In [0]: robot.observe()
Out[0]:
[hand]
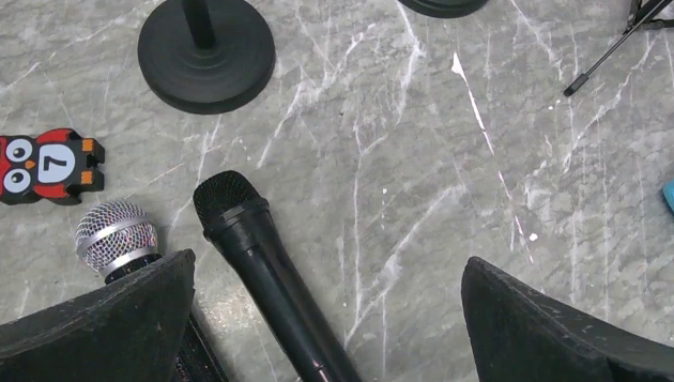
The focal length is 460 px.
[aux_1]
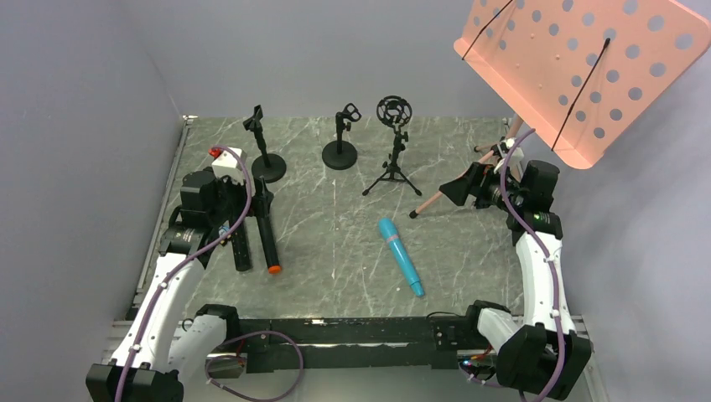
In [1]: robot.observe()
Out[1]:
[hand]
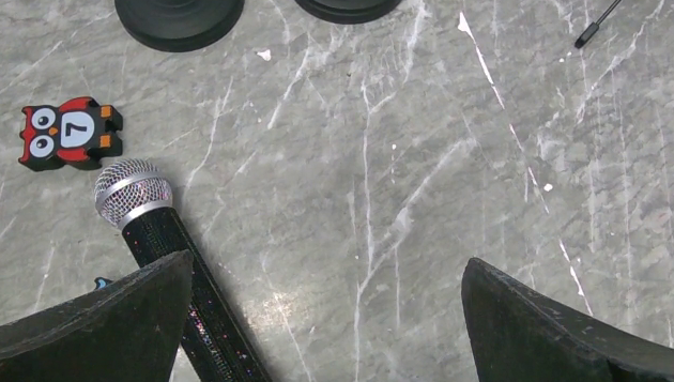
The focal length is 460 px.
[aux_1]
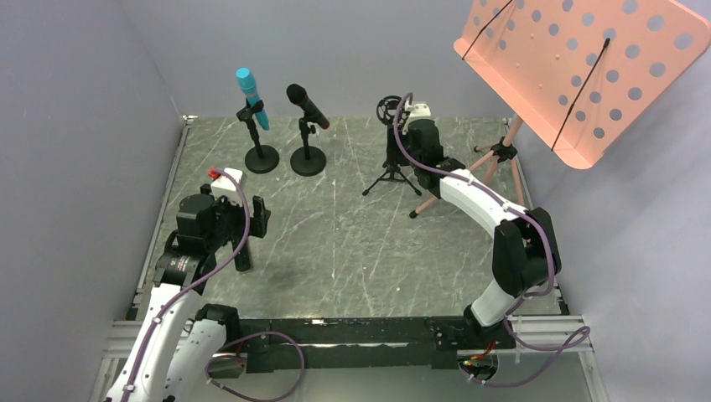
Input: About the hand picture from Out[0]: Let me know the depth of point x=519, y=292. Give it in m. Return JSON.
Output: {"value_m": 0.108}
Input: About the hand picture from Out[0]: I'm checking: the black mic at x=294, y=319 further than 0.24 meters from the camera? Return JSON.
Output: {"value": true}
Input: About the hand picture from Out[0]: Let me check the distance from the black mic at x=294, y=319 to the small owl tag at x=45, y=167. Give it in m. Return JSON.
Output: {"value_m": 0.210}
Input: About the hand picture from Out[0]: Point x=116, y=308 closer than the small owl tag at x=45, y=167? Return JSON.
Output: {"value": true}
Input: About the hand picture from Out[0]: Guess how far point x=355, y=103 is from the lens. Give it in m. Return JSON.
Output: {"value_m": 0.394}
